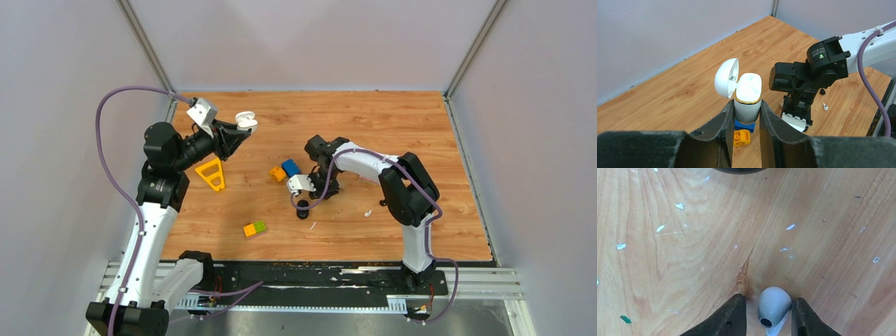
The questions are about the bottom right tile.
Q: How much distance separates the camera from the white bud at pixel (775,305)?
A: 14.3 centimeters
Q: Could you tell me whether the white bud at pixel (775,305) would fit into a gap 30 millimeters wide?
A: Yes
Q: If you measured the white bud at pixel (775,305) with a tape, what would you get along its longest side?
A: 2.0 centimeters
